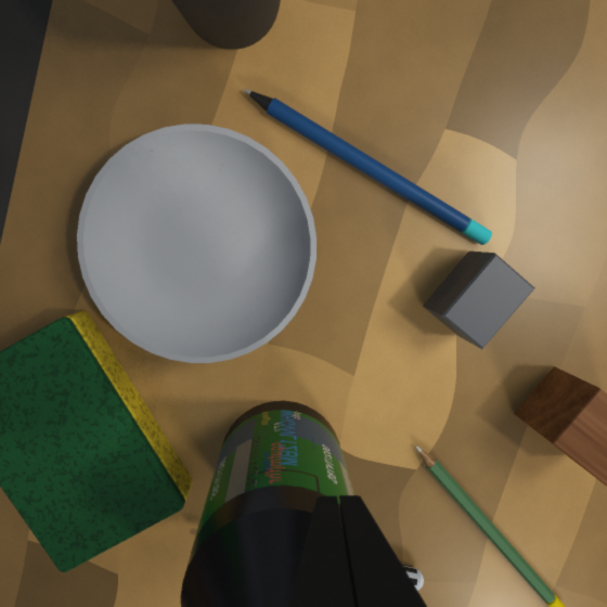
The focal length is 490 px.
What depth does the camera see the sponge at [81, 444] at (m)?
0.242
What's the camera depth reading for the pencil at [490, 530] (m)?
0.280
please estimate depth for the point at [36, 396]
I need it in m.
0.237
Pick the farther one: the bottle at [262, 506] or the bowl at [196, 243].
bowl
How much distance separates the camera from the point at [230, 426] (m)?
0.273
Could you estimate how far the pen at [372, 167] is from the camera (m)?
0.248
I want to know how far the block at [478, 297] is from the camera. I need it in m.
0.233
What is the Euclidean distance between the bottle at [262, 506] and the point at [399, 85] (m)?
0.212
